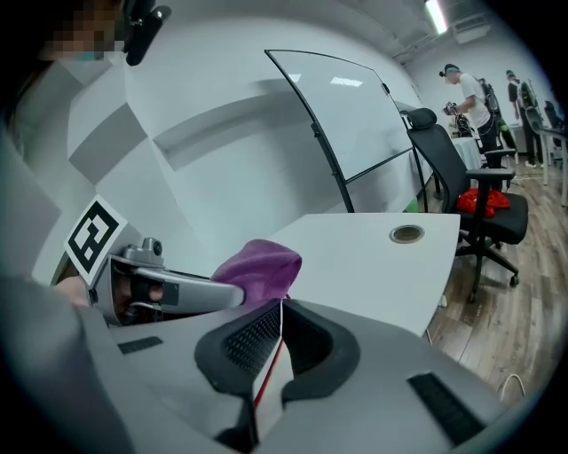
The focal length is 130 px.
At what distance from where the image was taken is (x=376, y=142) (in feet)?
2.14

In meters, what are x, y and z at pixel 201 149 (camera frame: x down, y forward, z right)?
(-0.453, 0.616, -0.457)

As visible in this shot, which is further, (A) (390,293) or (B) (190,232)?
(B) (190,232)

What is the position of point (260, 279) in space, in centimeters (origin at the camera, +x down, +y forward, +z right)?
(5.4, 13.9, -2.5)

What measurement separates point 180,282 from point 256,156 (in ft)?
2.63

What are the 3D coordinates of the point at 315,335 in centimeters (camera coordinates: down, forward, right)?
(6.3, 6.7, 1.9)

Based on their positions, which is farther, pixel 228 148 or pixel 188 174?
pixel 228 148

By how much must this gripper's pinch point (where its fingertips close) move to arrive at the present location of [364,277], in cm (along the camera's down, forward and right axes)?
(1.8, 7.2, 12.9)

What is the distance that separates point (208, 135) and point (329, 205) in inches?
35.87

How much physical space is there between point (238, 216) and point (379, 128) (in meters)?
1.10

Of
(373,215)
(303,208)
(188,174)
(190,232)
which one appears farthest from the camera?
(303,208)

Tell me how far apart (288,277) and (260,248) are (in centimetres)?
4.9

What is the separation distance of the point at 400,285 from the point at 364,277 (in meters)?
0.05

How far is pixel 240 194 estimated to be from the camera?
724mm

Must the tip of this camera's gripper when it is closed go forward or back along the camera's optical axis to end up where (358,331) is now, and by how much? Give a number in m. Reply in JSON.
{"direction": "back", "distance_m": 0.050}

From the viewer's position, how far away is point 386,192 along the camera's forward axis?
1.15 m

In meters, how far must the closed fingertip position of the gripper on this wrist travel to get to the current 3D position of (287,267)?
0.05

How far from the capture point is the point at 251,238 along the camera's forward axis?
77.2 cm

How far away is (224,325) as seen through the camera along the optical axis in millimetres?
60

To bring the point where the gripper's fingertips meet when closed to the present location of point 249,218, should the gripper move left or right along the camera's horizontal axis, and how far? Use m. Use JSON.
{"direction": "left", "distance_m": 0.187}

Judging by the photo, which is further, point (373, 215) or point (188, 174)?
point (188, 174)

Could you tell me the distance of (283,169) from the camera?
794 mm

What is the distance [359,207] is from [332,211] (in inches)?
11.54

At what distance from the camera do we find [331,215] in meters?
0.50

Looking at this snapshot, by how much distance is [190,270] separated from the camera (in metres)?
0.52

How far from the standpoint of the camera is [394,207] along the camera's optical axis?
1222 mm

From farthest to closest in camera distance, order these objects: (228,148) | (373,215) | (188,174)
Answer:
(228,148) > (188,174) > (373,215)
